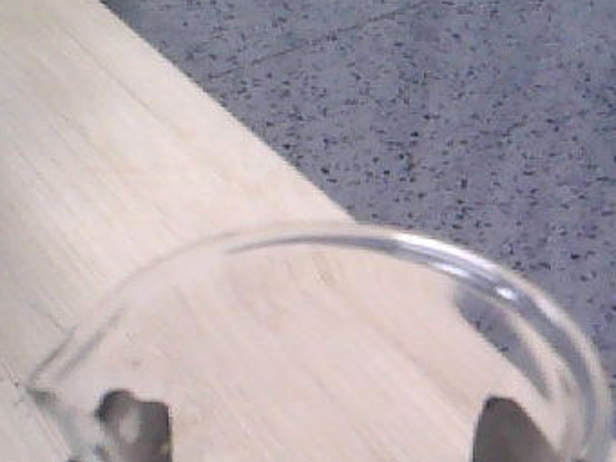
Euclidean the surface at [419, 401]–the surface at [162, 412] - 68 mm.
less depth (the surface at [162, 412] vs the surface at [557, 9]) - The surface at [162, 412].
range to the surface at [419, 401] - 166 mm.
direct distance the surface at [0, 354]–the surface at [0, 298] - 15 mm.
spatial distance the surface at [557, 9] to the surface at [49, 102] - 189 mm.
the surface at [53, 346]-to-surface at [49, 102] depth gap - 65 mm.
camera depth of the surface at [0, 298] - 182 mm.
depth at the surface at [0, 354] - 170 mm.
